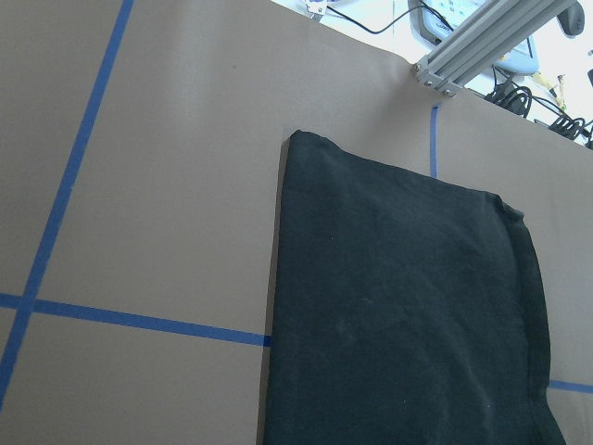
Operator: Guess how far the spot at (117, 68) is from the lens.
Robot: 41.4 cm
Operator: Depth estimate for the spot at (185, 405), please.
Robot: 35.2 cm
Operator: What's the camera depth reading for the spot at (344, 69)?
Robot: 54.4 cm
Operator: Camera distance of the spot at (98, 421)?
Robot: 32.3 cm
Operator: What's the distance between the spot at (69, 61) and the spot at (287, 46)?
Robot: 24.0 cm
Operator: Please report the distance between the lens and the spot at (287, 46).
Robot: 51.6 cm
